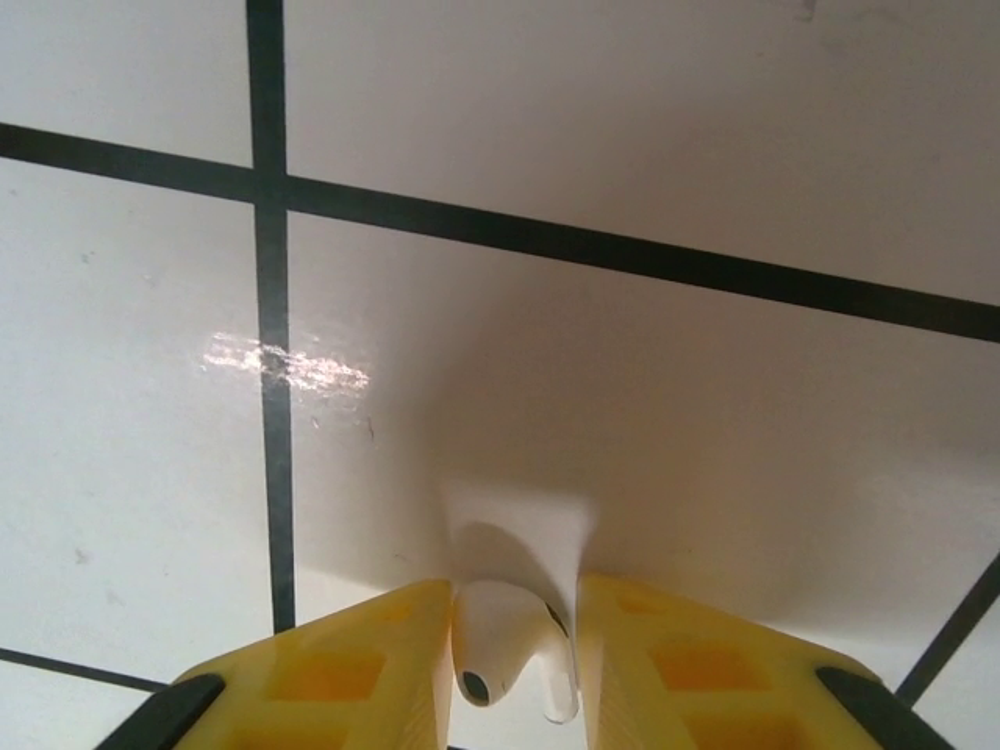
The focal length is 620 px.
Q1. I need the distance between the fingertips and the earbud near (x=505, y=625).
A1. 0.6 centimeters.

